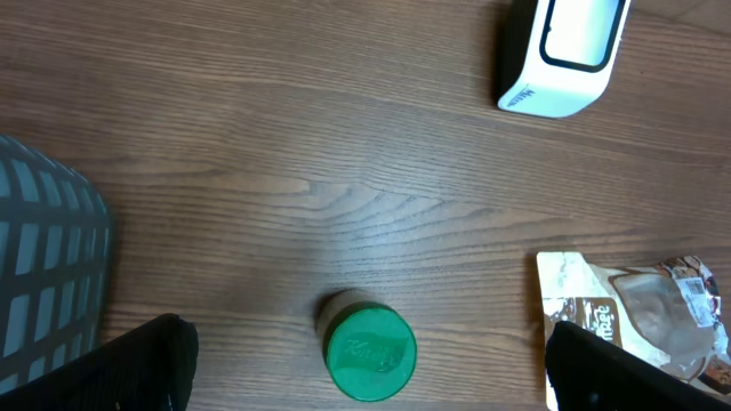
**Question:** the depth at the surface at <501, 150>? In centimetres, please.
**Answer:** 38.7

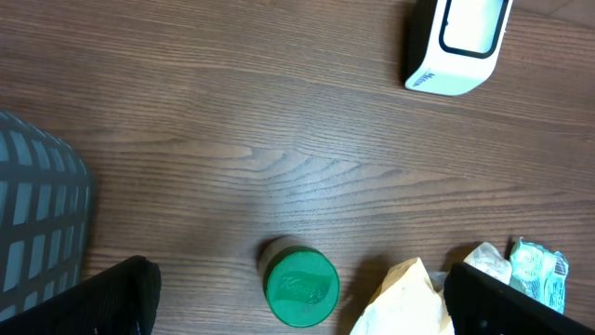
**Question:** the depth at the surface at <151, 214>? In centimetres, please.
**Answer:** 31.6

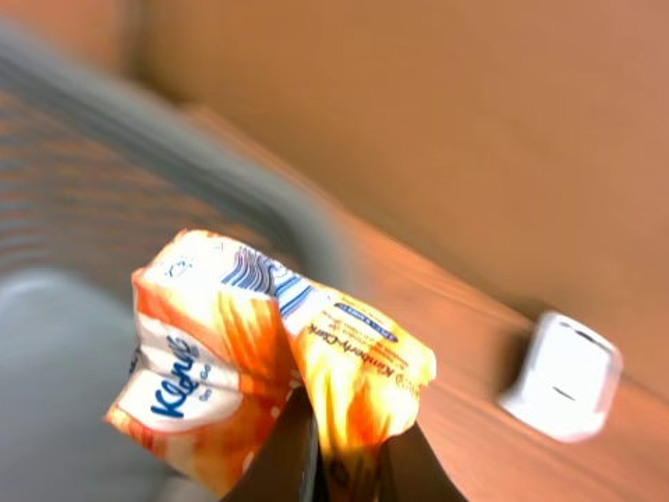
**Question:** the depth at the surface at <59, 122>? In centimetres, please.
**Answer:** 28.4

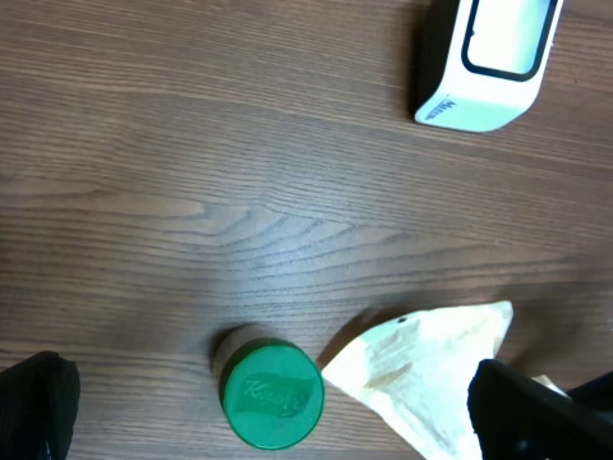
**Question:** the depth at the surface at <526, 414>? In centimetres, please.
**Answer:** 7.9

